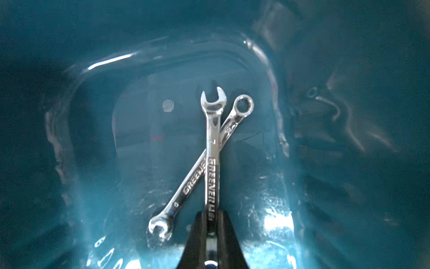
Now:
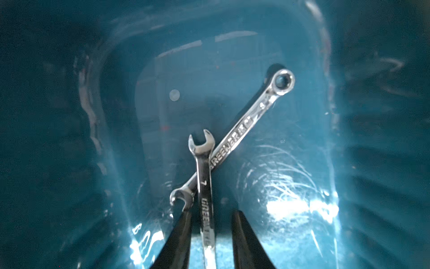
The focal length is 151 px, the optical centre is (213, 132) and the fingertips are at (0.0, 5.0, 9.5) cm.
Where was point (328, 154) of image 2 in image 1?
[283, 180]
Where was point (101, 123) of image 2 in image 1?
[68, 154]
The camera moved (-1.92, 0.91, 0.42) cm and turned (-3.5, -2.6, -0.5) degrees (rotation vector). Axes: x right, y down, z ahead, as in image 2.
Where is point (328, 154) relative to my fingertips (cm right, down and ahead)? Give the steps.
In image 1: (283, 180)
Lens distortion: small
Corrected for the turn = (283, 180) rotated by (3.5, 2.6, 0.5) degrees = (290, 172)
Disparity in x = 290 − 328 = -38 px
Pixels from centre = 290 − 213 = 77 px
Depth = (focal length × move right − pixels from centre × move ahead) / disparity = (151 × (-1.92) − 77 × 0.42) / (-38) = (-289.92 − 32.34) / (-38) = -322.26 / (-38) = 8.5 cm
Right of the camera = (x − centre x) × depth / focal length = (328 − 213) × 8.5 / 151 = 6.5 cm
Down from the camera = (y − centre y) × depth / focal length = (154 − 132) × 8.5 / 151 = 1.2 cm
Offset = (right, down, depth) − fingertips = (6.5, 1.2, 8.5) − (0.0, 5.0, 9.5) = (6.5, -3.8, -1.0) cm
Would the fingertips close on that exact spot? no
